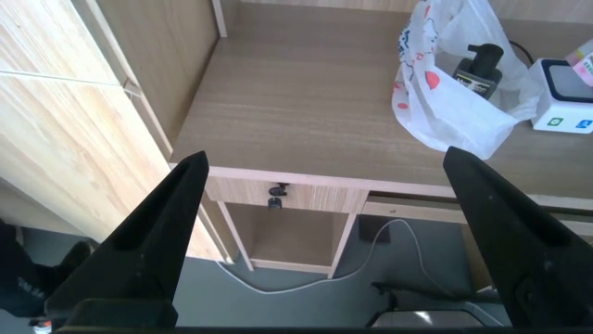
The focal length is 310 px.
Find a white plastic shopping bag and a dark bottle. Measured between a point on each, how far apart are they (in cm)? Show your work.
White plastic shopping bag: at (447, 116), depth: about 43.3 cm
Dark bottle: at (476, 74), depth: about 42.6 cm
Difference in the image plane: about 6.8 cm
Depth difference = 43.3 - 42.6 = 0.7 cm
Distance = sqrt(difference in the image plane^2 + depth difference^2) = sqrt(6.8^2 + 0.7^2) = 6.8 cm
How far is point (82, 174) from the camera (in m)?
0.607
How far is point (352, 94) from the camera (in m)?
0.537
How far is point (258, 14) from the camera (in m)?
0.674
